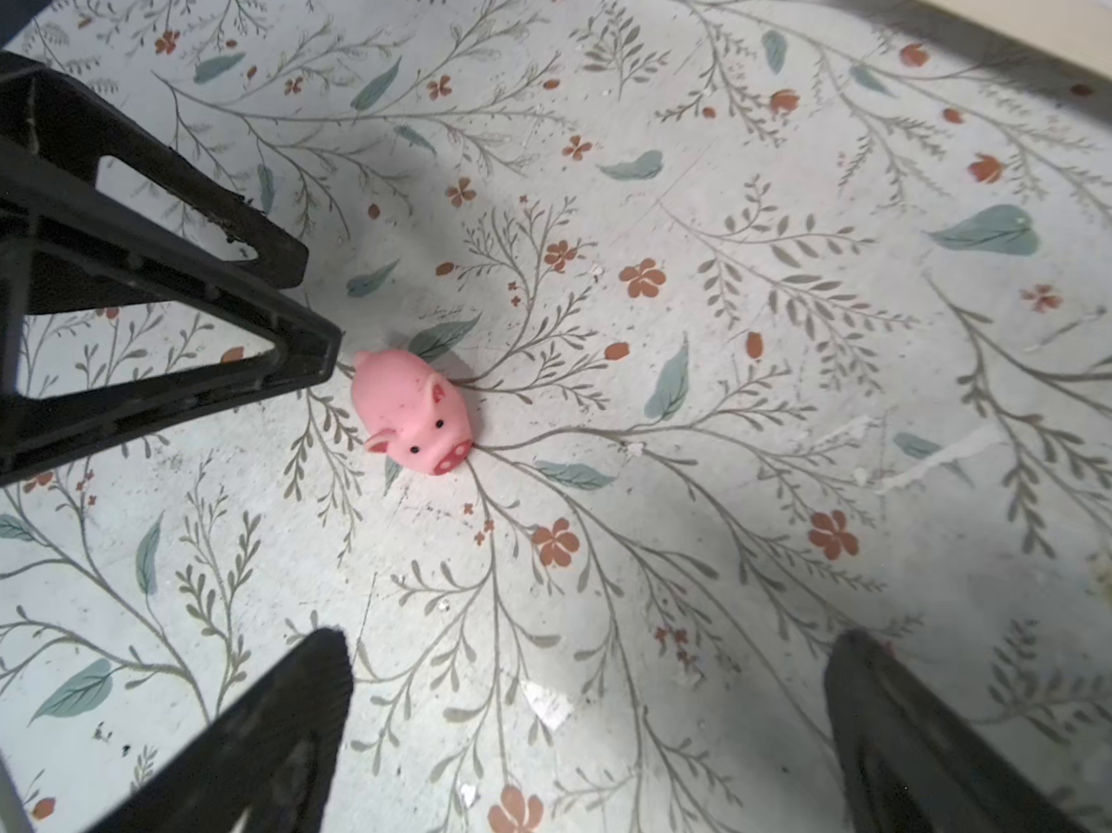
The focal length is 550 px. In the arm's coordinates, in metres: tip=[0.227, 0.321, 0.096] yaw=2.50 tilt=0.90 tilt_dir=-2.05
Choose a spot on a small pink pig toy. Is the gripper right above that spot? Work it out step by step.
Small pink pig toy: pixel (415, 416)
Spot straight below the gripper: (637, 635)
Offset right in the image ≈ -0.067 m
Offset up in the image ≈ 0.062 m
Image right, in the arm's axes = (cos(yaw), sin(yaw)) = (cos(2.50), sin(2.50)) = (-0.801, 0.598)
Image up, in the arm's axes = (-sin(yaw), cos(yaw)) = (-0.598, -0.801)
Move = offset right × image right + offset up × image up = -0.067 × (-0.801, 0.598) + 0.062 × (-0.598, -0.801) = (0.017, -0.090) m
Goal = tip + move = (0.227, 0.321) + (0.017, -0.090) = (0.244, 0.231) m
Distance to move = √(0.017² + (-0.090)²) = 0.092 m
Lined up (within 0.02 m)? 0.092 ≥ 0.02, so no
